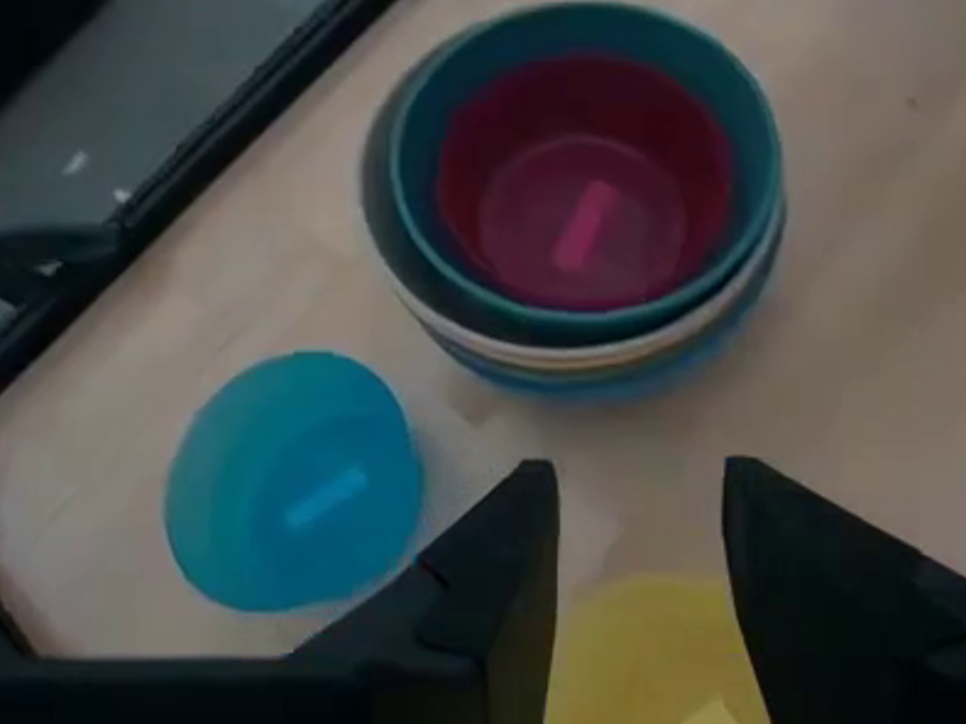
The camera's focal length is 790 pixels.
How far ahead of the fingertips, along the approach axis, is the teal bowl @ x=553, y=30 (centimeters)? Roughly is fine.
27 cm in the pointing direction.
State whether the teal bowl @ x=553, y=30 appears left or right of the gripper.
Left, judging by the image.
